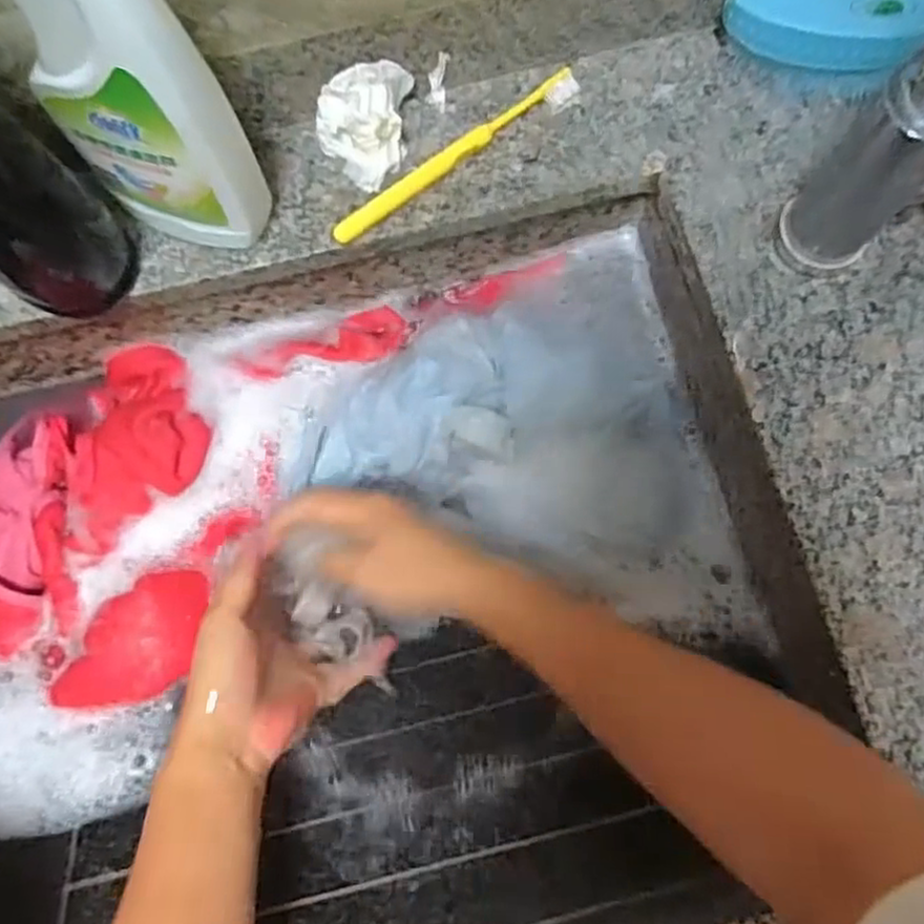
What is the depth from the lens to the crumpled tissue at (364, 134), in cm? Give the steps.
Edges: (364, 62), (365, 192)
Physical size across the view ≈ 7.6 cm
Size in the image = √((365 − 364)² + (192 − 62)²) = 130 px
Focal length ≈ 730 px
Distance = focal length × physical size ÷ size in the image = 730 × 7.6 ÷ 130 = 42.7 cm
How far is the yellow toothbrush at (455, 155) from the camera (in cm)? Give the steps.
Edges: (332, 240), (573, 79)
Physical size across the view ≈ 17.6 cm
Size in the image = √((573 − 332)² + (240 − 79)²) = 290 px
Distance = focal length × physical size ÷ size in the image = 730 × 17.6 ÷ 290 = 44.3 cm
